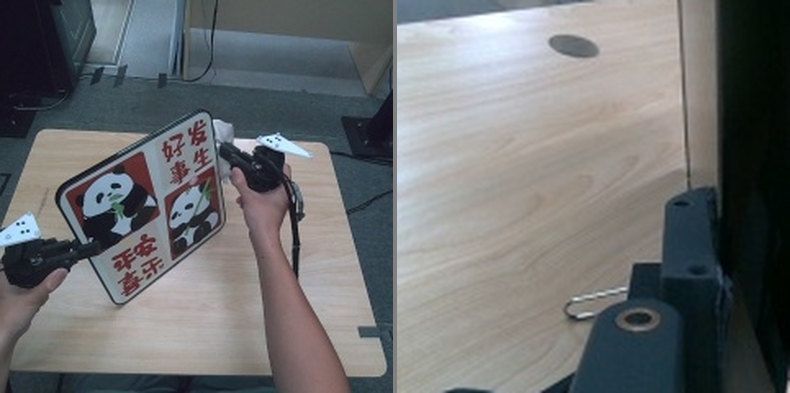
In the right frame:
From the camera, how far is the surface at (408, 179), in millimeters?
358 mm
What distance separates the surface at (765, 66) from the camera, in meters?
0.066 m
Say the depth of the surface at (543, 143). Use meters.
0.412 m
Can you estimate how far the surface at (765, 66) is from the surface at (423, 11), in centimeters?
210.8 cm
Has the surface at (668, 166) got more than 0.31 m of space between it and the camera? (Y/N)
Y
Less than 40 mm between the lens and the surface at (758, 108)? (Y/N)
N
